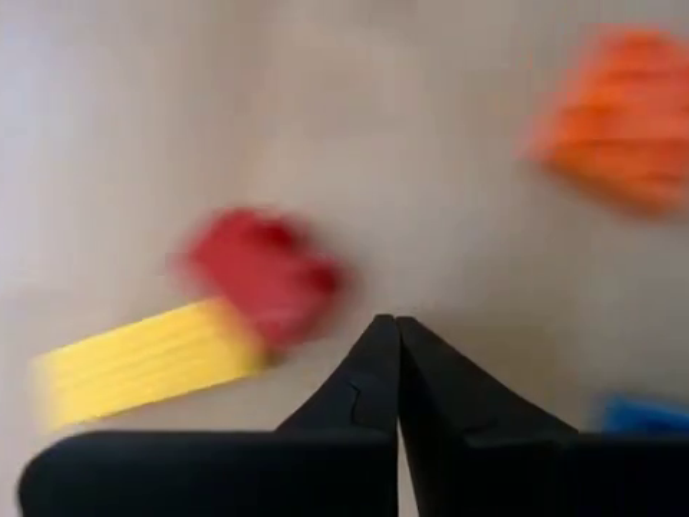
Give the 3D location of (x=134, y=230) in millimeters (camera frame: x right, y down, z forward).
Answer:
(-69, -9, 154)

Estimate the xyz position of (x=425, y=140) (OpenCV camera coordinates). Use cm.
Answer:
(2.2, -3.3, 12.8)

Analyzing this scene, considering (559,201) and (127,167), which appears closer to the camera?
(559,201)

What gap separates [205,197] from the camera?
147mm

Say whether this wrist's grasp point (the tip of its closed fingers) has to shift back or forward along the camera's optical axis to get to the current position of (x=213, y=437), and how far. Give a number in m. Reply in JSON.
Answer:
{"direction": "back", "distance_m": 0.072}

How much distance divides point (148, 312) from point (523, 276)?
11.4cm

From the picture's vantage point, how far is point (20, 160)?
0.172m

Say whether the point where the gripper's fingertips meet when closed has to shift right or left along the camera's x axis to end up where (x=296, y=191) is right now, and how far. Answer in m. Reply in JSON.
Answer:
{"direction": "left", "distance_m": 0.026}

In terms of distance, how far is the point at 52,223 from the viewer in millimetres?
165

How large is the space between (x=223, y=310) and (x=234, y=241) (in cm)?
1.6

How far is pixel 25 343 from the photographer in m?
0.164

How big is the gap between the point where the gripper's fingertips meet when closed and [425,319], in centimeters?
1.8

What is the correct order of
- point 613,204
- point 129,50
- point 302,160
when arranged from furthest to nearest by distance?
1. point 129,50
2. point 302,160
3. point 613,204

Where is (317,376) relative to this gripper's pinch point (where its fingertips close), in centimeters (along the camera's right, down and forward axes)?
(-2.0, 1.3, 2.3)

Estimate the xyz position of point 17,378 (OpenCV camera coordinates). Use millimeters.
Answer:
(-115, 42, 164)

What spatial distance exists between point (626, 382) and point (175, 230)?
13.4 centimetres

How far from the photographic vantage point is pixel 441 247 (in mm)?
124

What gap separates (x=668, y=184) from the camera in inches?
3.84

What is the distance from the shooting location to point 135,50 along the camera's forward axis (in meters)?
0.160

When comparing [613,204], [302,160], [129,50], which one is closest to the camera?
[613,204]

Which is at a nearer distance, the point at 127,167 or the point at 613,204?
the point at 613,204

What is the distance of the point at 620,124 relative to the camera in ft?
0.324

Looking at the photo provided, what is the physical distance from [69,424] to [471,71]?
156 millimetres

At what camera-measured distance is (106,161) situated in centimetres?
16.0

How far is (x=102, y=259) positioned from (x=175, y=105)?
0.057m

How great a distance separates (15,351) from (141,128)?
3.59 inches
